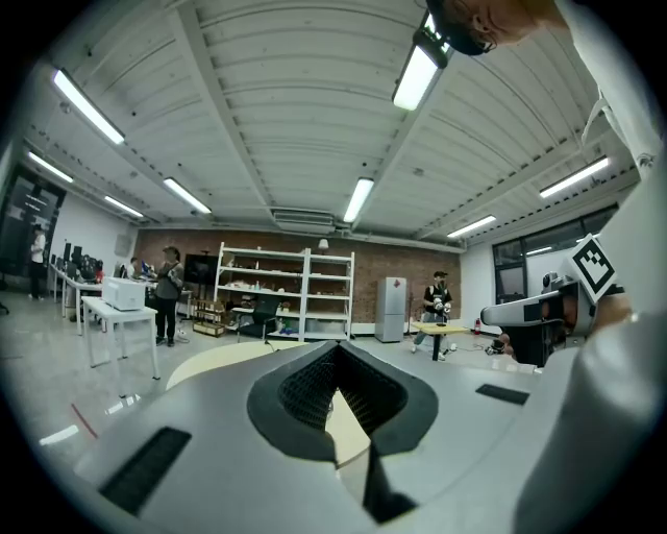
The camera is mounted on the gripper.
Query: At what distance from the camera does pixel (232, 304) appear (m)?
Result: That's 3.074 metres.
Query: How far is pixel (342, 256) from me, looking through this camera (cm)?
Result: 394.4 centimetres or so.
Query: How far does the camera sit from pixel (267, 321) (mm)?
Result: Depth: 2201 millimetres.
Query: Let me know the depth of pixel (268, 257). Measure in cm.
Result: Maybe 348.9 centimetres.
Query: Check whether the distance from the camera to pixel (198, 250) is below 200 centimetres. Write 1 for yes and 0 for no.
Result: 0
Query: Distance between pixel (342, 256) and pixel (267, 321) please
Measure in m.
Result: Just about 2.379 metres.
